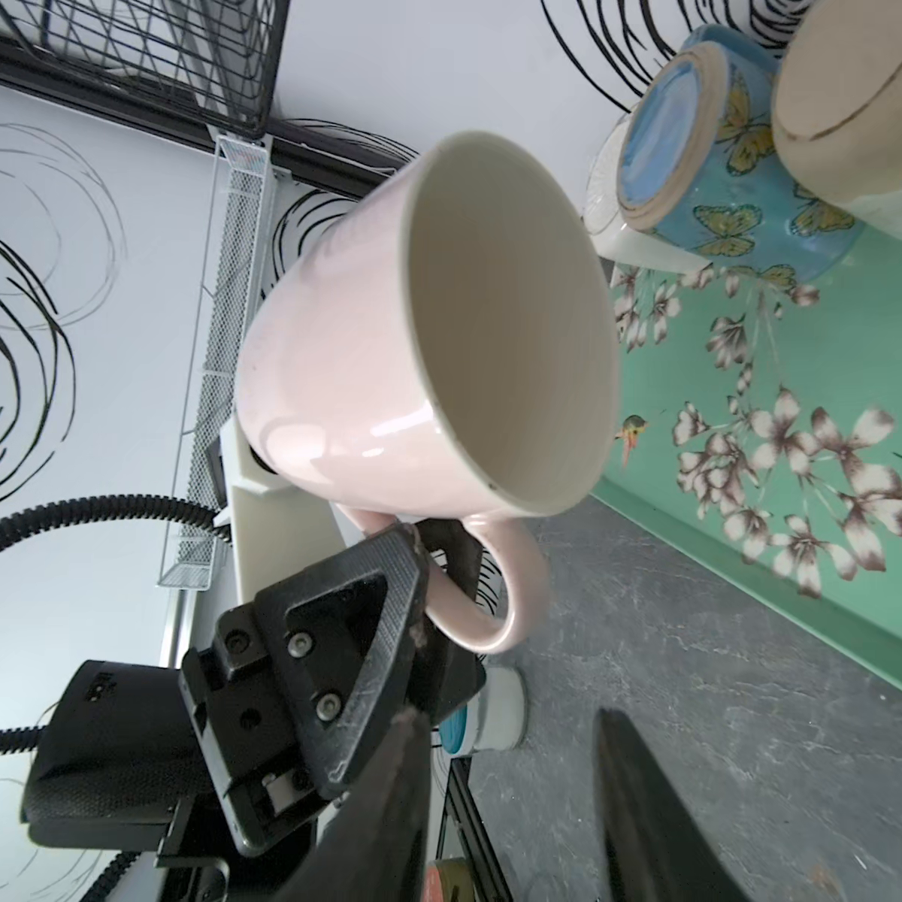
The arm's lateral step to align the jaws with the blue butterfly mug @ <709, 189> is 3.7 in right.
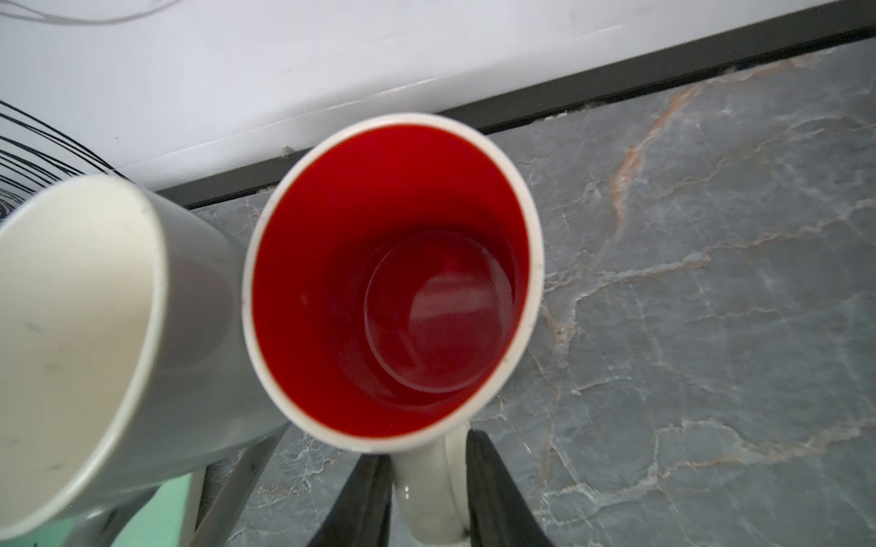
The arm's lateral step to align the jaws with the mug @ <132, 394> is 2.4 in left.
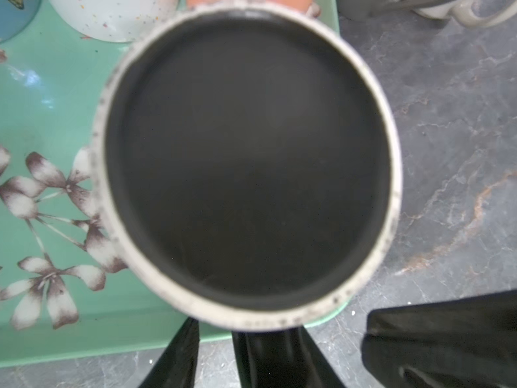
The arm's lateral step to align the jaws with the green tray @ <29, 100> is 5.2 in left.
